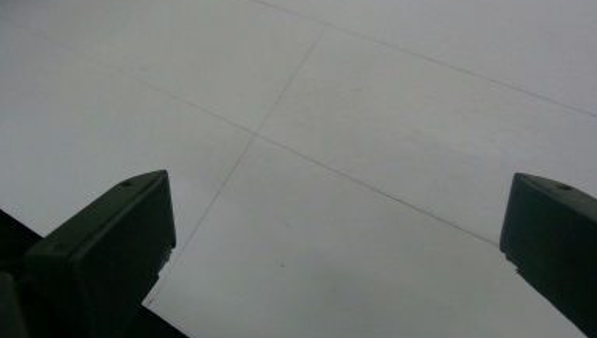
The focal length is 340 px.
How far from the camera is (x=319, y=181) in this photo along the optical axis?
19.0 centimetres

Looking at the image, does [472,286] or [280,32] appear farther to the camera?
[280,32]

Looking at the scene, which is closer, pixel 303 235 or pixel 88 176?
pixel 303 235

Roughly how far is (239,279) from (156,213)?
0.329 feet

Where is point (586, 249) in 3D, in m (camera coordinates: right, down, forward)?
(0.057, 0.016, 0.067)

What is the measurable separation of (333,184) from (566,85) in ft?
0.485

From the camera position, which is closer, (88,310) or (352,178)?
(88,310)

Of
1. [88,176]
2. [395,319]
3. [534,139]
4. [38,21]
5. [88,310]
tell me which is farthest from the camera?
[38,21]

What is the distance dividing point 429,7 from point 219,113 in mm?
157

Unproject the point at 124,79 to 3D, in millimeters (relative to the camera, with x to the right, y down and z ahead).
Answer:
(-117, -60, 230)

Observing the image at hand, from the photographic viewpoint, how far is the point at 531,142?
184 mm

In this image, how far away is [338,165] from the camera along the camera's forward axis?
0.192 metres

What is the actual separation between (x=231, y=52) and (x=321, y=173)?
10.6 cm

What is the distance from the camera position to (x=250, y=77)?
220 mm

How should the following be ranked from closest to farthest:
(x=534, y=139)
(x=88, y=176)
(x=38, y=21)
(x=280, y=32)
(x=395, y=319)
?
(x=395, y=319) → (x=534, y=139) → (x=88, y=176) → (x=280, y=32) → (x=38, y=21)

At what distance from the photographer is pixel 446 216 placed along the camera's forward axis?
175mm

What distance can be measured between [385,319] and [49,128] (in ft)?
0.766

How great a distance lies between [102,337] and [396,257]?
0.450ft

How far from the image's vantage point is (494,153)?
0.184m

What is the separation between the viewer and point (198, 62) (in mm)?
229

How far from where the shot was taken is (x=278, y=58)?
223mm

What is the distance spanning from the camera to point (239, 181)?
195 mm

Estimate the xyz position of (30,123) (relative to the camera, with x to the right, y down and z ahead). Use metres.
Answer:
(-0.176, -0.030, 0.226)
